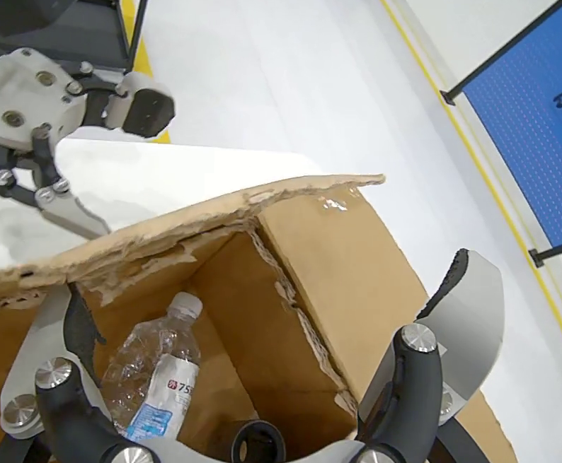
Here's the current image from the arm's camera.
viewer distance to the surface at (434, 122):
2.42 m
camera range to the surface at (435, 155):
2.23 m
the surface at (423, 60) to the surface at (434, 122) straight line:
0.75 m
